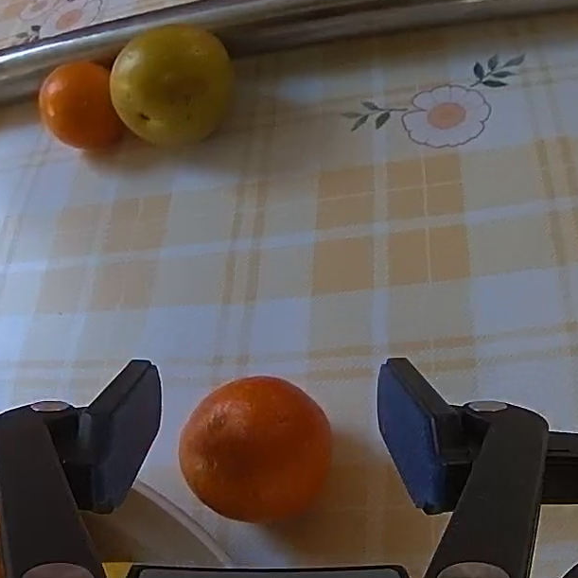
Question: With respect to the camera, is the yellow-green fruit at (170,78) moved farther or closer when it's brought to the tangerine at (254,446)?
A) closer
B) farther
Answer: A

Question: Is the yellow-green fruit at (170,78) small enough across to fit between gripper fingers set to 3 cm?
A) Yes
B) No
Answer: B

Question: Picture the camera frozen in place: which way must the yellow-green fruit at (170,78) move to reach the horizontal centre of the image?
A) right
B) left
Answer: A

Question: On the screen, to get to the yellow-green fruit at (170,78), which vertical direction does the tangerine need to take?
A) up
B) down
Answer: A

